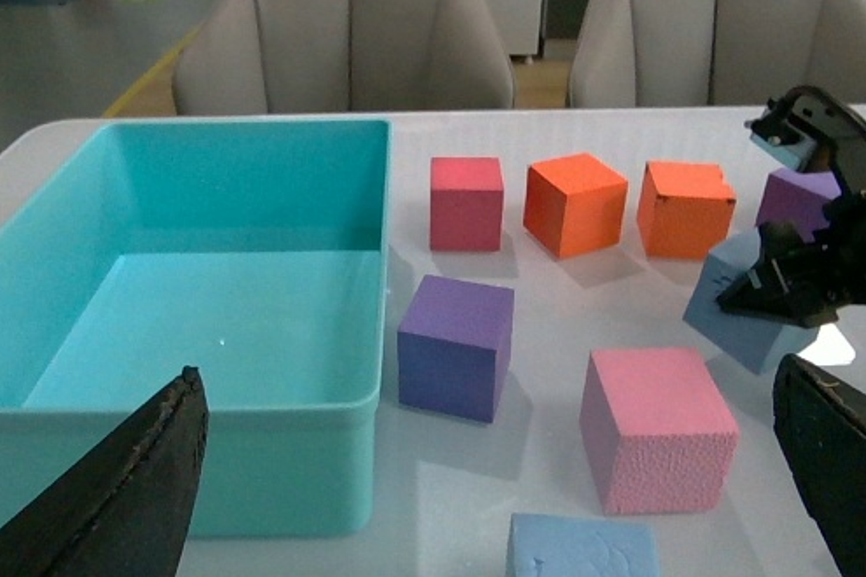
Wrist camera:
Please report the distance between the fingertips and the blue block @ (588, 572). Give it in m. Format: JSON
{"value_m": 0.220}
